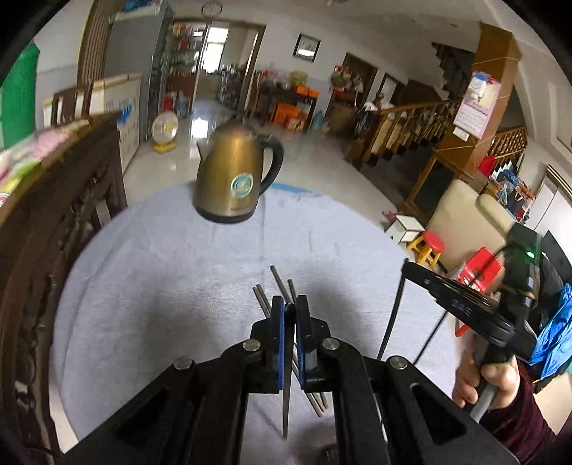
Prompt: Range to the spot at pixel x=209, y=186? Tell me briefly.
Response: The camera is 0.41 meters from the spot at pixel x=209, y=186.

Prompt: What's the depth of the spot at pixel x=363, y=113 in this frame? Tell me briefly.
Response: 2.51 meters, roughly.

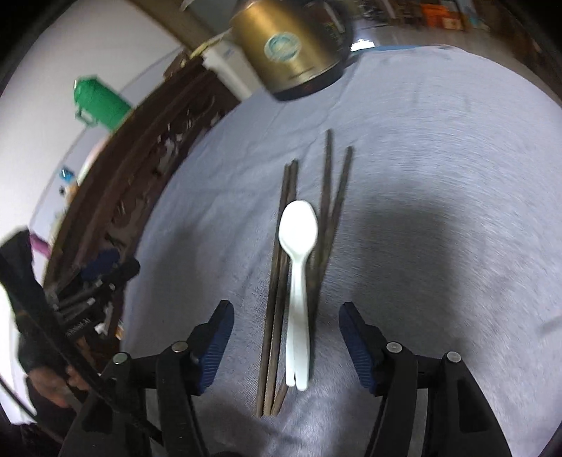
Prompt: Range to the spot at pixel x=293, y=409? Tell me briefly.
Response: The camera is 0.12 meters from the spot at pixel x=293, y=409.

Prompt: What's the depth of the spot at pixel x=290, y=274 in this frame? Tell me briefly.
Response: 0.17 meters, roughly.

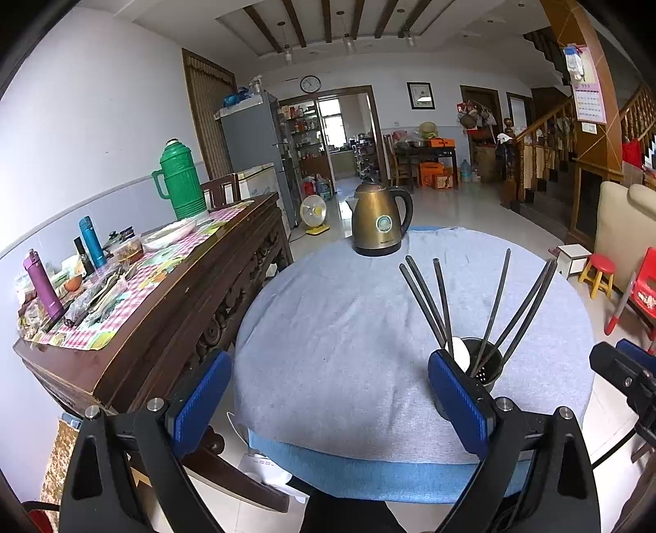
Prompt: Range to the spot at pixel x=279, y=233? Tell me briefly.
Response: The camera is 1.01 meters from the spot at pixel x=279, y=233.

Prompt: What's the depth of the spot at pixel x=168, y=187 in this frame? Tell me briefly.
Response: 0.72 meters, roughly.

